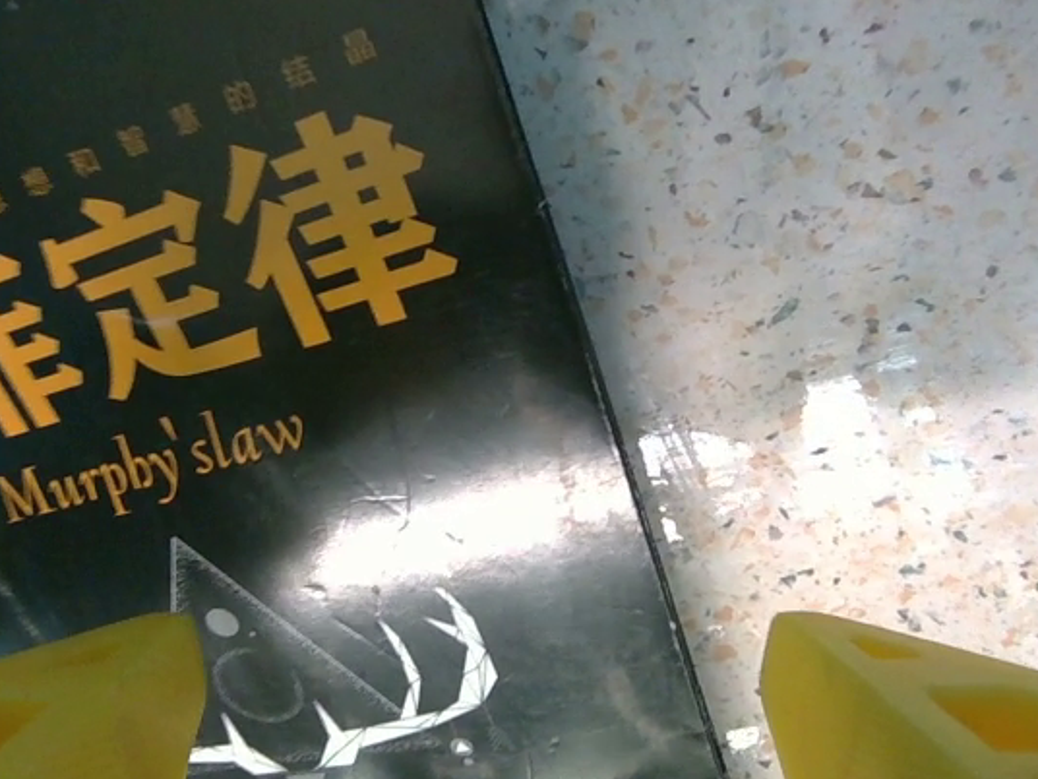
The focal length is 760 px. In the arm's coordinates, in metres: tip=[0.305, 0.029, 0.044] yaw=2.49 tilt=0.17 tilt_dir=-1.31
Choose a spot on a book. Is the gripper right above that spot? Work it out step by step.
Book: pixel (235, 380)
Where the gripper would land: (499, 545)
Offset right in the picture ~ -0.038 m
Offset up in the picture ~ 0.025 m
Picture right, in the arm's axes = (cos(yaw), sin(yaw)) = (cos(2.49), sin(2.49)) = (-0.795, 0.606)
Picture up, in the arm's axes = (-sin(yaw), cos(yaw)) = (-0.606, -0.795)
Move = offset right * picture right + offset up * picture up = -0.038 * (-0.795, 0.606) + 0.025 * (-0.606, -0.795) = (0.015, -0.043) m
New position = tip + move = (0.305, 0.029) + (0.015, -0.043) = (0.320, -0.014) m
Distance to move = sqrt(0.015**2 + (-0.043)**2) = 0.046 m
Lined up (within 0.02 m)? 0.046 >= 0.02, so no
